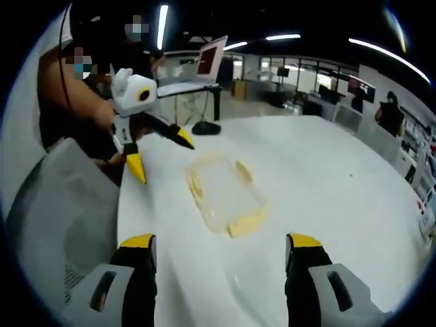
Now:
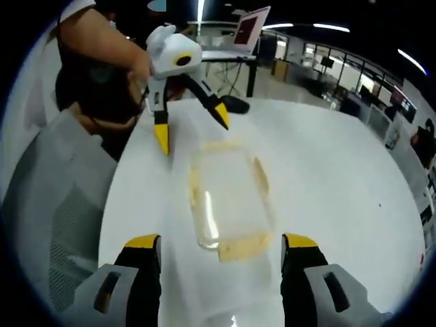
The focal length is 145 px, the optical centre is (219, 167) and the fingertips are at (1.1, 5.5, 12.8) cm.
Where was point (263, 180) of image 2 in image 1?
[247, 175]
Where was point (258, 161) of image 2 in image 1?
[240, 162]
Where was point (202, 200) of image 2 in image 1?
[205, 196]
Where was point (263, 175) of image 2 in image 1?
[246, 169]
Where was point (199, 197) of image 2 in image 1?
[202, 195]
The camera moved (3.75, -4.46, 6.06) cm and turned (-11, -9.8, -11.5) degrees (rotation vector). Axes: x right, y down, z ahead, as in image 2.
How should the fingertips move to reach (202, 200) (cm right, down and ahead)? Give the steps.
Same point in image 1: (205, 196)
Lens distortion: small
With the camera's turn undone = (205, 196) rotated by (11, 9.8, 11.5) degrees = (227, 167)
Shift in y = 167 - 200 = -33 px
Pixels from centre = 167 - 167 = 0 px
Depth = (focal length × move down - pixels from centre × move ahead) / shift = (145 × (-4.46) - 0 × 6.06) / (-33) = (-646.7 - 0) / (-33) = -646.7 / (-33) = 19.6 cm
Right of the camera ≈ -2.4 cm
Down from the camera ≈ 4.6 cm
From the fingertips = (right, down, depth) - fingertips = (-2.4, 4.6, 19.6) - (1.1, 5.5, 12.8) = (-3.5, -0.9, 6.8) cm
Would closing now pinch that exact spot? no
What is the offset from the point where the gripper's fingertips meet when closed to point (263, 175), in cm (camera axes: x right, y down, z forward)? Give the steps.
Same point in image 1: (246, 169)
Lens distortion: small
With the camera's turn undone = (246, 169) rotated by (11, 9.8, 11.5) degrees = (275, 149)
Shift in y = 149 - 175 = -26 px
Pixels from centre = 149 - 167 = -18 px
Depth = (focal length × move down - pixels from centre × move ahead) / shift = (145 × (-4.46) - (-18) × 6.06) / (-26) = (-646.7 - (-109.08)) / (-26) = -537.62 / (-26) = 20.7 cm
Right of the camera ≈ 6.5 cm
Down from the camera ≈ 1.2 cm
From the fingertips = (right, down, depth) - fingertips = (6.5, 1.2, 20.7) - (1.1, 5.5, 12.8) = (5.4, -4.3, 7.9) cm
Would closing now pinch that exact spot? no
